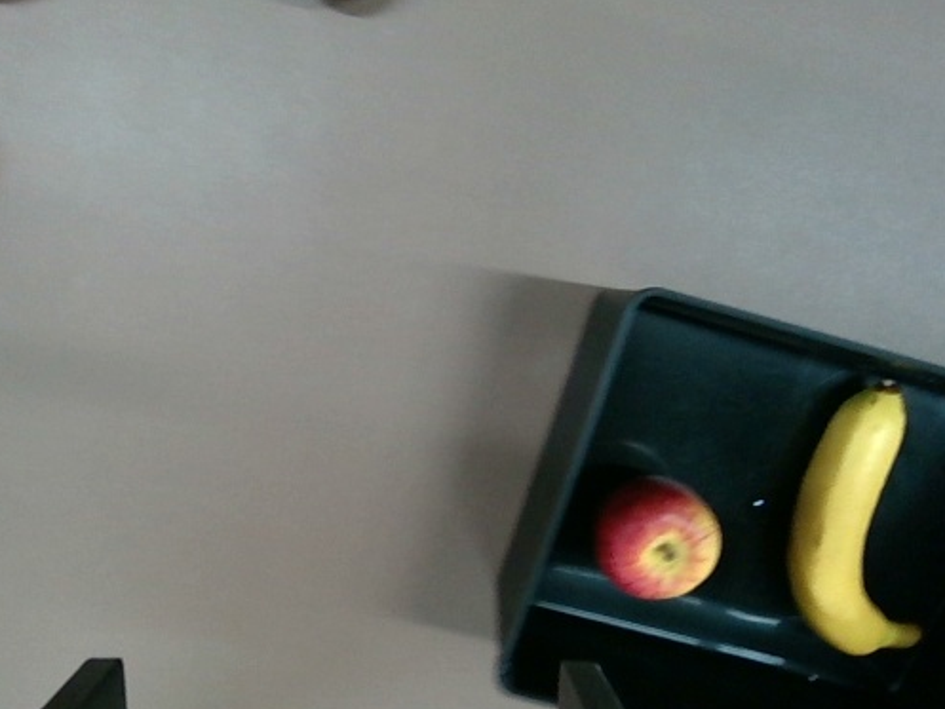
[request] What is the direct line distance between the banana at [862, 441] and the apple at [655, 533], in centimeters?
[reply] 14.0 centimeters
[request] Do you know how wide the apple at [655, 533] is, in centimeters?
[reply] 7.3 centimeters
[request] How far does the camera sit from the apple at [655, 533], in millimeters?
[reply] 433 millimeters
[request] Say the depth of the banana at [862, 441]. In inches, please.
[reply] 17.4 inches
